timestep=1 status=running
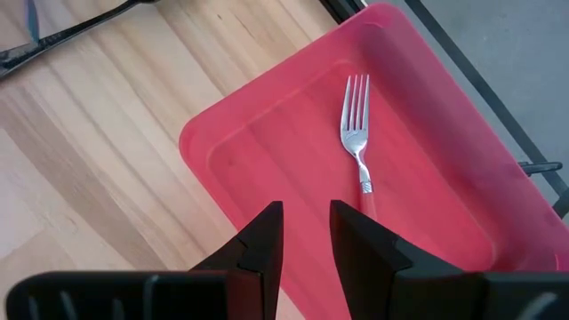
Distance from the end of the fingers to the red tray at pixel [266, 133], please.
14.2 centimetres, roughly.
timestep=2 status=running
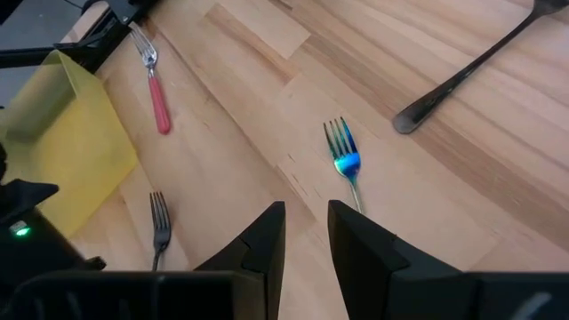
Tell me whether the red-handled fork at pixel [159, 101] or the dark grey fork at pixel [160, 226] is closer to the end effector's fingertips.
It would be the dark grey fork.
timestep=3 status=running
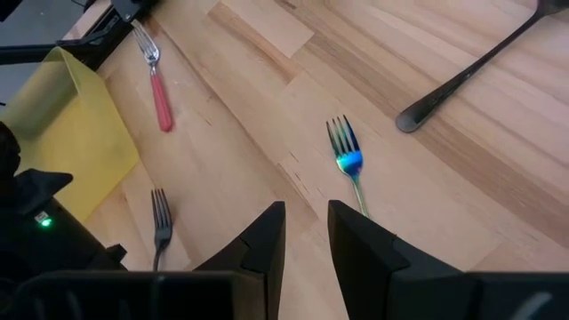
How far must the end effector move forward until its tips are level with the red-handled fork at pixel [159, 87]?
32.8 centimetres from the fingertips.
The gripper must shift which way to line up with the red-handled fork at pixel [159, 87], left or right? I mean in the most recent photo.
Left for the red-handled fork at pixel [159, 87].
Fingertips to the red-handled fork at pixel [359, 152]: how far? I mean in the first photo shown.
15.4 centimetres.
